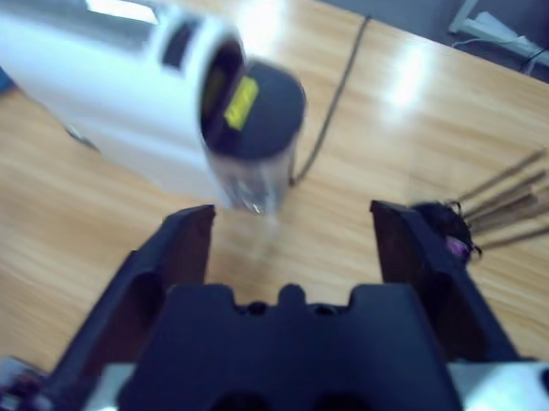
the yellow label located at (x=241, y=103) camera distance: 10.2 inches.
the surface at (x=313, y=259) camera range: 15.2 inches.
direct distance the yellow label located at (x=241, y=103)–the surface at (x=369, y=235): 9.9 inches.
the surface at (x=362, y=134) depth from viewpoint: 17.5 inches.
how much farther the surface at (x=538, y=81) is than the surface at (x=369, y=235): 3.2 inches.
